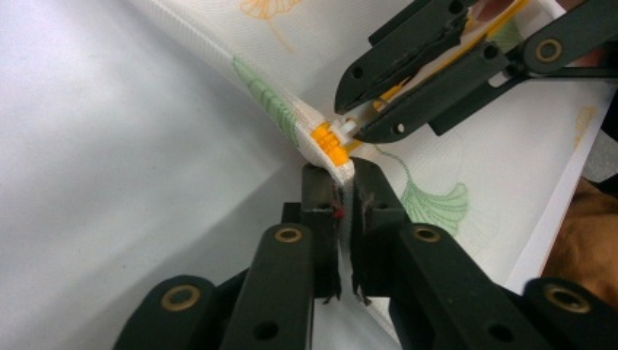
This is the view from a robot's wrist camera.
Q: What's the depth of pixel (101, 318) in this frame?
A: 9.9 centimetres.
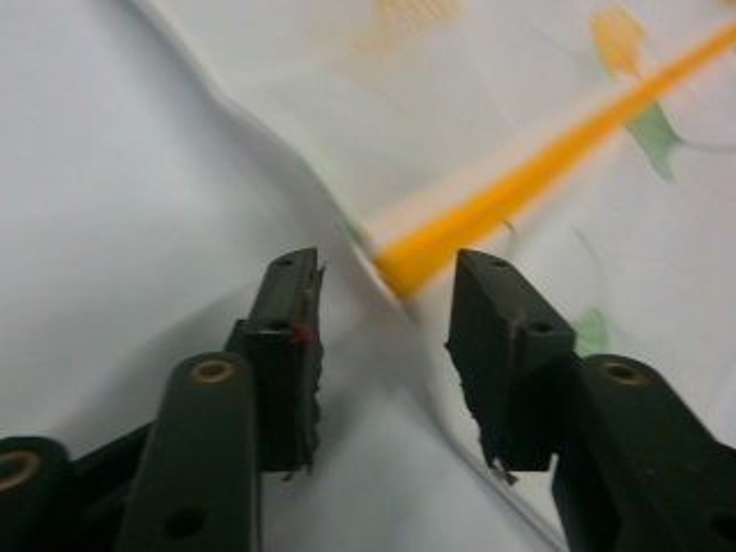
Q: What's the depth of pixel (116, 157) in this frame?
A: 15.0 centimetres.
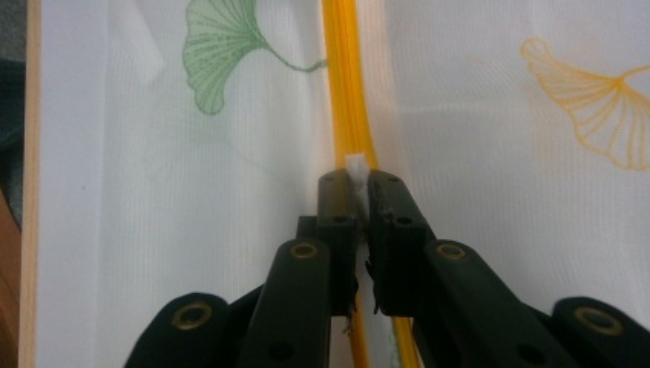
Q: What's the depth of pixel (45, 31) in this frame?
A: 12.6 centimetres.
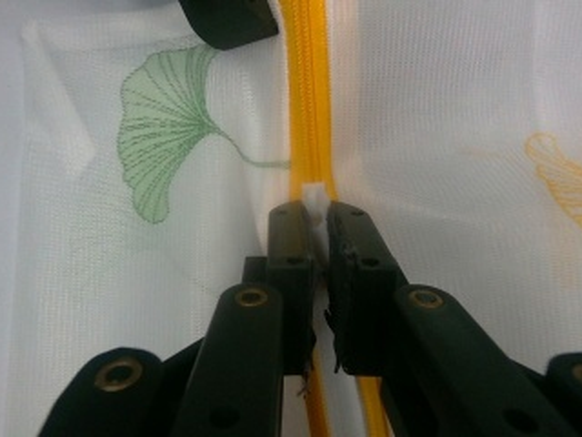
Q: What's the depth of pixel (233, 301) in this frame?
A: 6.7 centimetres.
